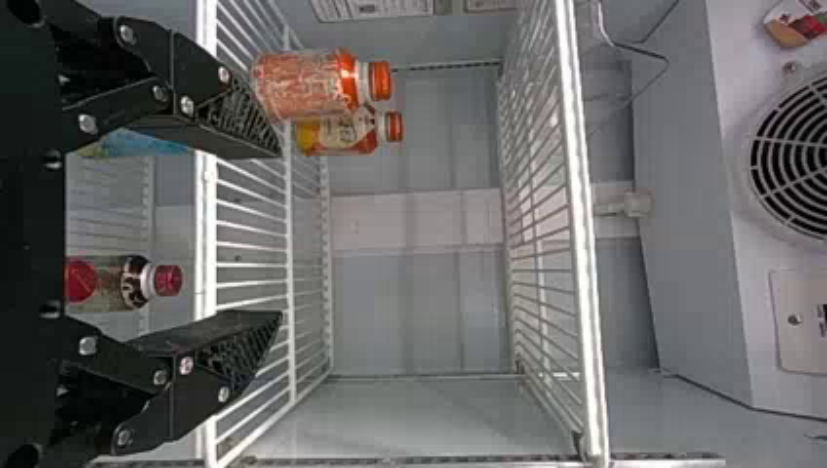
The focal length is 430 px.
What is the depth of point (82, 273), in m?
0.382
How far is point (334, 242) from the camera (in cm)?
65.7
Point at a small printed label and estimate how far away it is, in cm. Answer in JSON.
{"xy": [802, 316], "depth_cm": 40.6}
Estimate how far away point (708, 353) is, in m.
0.483
